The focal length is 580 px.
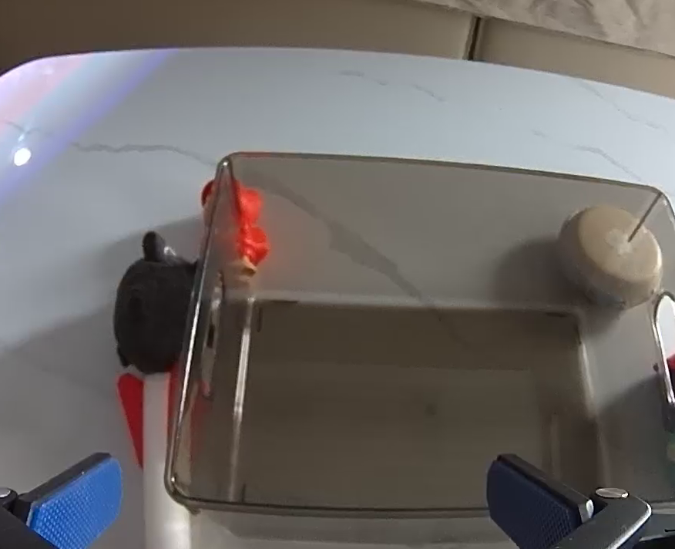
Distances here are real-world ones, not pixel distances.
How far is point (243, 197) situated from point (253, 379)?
0.451 ft

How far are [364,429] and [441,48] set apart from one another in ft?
2.86

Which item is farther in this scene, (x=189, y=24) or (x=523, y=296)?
(x=189, y=24)

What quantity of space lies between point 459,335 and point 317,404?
12.6 cm

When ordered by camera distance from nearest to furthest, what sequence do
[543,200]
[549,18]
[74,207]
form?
[543,200]
[74,207]
[549,18]

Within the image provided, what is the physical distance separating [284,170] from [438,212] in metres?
0.11

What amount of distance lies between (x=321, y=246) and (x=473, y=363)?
0.485ft

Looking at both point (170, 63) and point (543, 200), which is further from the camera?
point (170, 63)

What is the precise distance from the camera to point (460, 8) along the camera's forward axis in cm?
98.3

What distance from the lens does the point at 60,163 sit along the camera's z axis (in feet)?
1.81

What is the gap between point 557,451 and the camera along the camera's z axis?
0.40 meters

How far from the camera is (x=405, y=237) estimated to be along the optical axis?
1.353 feet

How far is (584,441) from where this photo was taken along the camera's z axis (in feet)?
1.34

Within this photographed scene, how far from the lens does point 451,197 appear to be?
1.234ft

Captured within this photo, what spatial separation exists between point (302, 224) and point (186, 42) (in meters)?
0.83

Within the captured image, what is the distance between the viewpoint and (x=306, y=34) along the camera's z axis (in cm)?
104.7

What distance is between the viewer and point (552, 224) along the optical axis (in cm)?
39.3

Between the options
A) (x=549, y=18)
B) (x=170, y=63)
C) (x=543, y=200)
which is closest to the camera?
(x=543, y=200)

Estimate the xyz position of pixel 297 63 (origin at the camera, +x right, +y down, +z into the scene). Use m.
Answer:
(-0.044, -0.244, 0.645)

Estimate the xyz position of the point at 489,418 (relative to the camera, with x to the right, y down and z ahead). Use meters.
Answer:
(0.115, 0.106, 0.417)

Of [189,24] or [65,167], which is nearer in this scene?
[65,167]

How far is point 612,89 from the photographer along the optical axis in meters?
0.66

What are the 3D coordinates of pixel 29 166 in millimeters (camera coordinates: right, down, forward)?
(-322, -120, 548)
